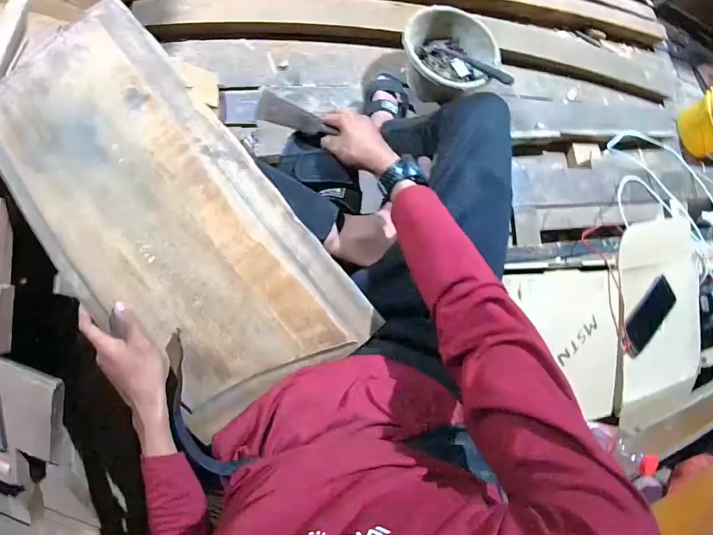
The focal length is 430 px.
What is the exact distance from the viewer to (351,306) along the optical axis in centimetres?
52.7

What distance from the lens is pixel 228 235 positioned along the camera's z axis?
482 millimetres

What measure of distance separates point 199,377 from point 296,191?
11.25 inches

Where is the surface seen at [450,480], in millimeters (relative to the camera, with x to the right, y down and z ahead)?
(91, 195, 353)

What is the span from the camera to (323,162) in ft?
2.037

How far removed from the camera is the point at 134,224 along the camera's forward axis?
1.485ft

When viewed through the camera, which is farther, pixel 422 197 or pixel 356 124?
pixel 356 124

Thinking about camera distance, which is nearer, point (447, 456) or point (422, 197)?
point (447, 456)

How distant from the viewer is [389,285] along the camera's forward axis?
56.6cm

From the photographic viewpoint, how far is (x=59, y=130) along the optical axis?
423 millimetres

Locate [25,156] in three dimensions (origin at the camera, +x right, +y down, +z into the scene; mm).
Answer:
(-418, -133, 411)

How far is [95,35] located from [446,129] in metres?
0.537

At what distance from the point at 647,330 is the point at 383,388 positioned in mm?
571

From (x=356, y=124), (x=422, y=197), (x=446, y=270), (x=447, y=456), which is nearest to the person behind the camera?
(x=447, y=456)

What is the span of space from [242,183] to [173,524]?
0.410 meters

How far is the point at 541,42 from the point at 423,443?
154.4 centimetres

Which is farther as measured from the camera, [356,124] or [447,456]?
[356,124]

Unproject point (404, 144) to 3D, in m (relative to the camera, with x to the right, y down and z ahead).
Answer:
(0.093, -0.225, 0.770)

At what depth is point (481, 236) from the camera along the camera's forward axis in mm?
567

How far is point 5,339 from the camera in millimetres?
439

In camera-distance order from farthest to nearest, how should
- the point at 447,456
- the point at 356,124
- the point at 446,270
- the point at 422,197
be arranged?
the point at 356,124
the point at 422,197
the point at 446,270
the point at 447,456

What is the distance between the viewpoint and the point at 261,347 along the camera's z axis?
0.495 metres

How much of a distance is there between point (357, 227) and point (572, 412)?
0.407m
